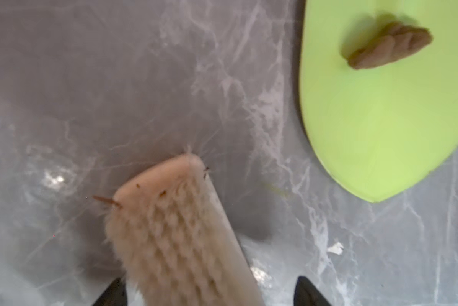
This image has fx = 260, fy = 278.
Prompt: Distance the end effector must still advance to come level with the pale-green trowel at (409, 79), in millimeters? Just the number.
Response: 36

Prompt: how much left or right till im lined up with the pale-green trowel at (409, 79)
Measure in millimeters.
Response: 75 right

